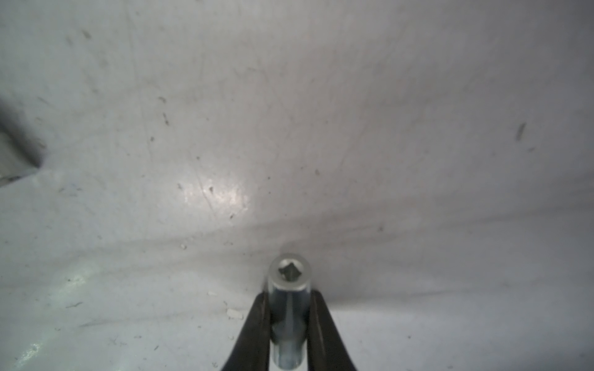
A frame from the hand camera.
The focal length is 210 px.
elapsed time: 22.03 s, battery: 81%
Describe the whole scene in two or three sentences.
A shiny metal cylinder with a square hole in its end sits between two dark gripper fingers at the bottom of the view. Behind it is a pale grey surface with scuffs, small dark marks and soft glare. Part of another grey object shows at the left edge.

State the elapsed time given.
22.03 s

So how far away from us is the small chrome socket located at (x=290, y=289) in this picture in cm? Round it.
7 cm

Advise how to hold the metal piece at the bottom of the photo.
Grip it firmly by its sides.

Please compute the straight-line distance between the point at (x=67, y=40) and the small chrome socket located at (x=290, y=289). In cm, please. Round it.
10 cm

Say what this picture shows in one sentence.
It shows a metal, socket-like cylinder between dark gripper fingers, over a scuffed pale grey surface.

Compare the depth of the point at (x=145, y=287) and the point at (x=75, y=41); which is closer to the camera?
The point at (x=75, y=41)

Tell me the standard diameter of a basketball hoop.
18 inches (about 46 cm)

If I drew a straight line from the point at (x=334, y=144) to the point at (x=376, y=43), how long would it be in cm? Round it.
3 cm

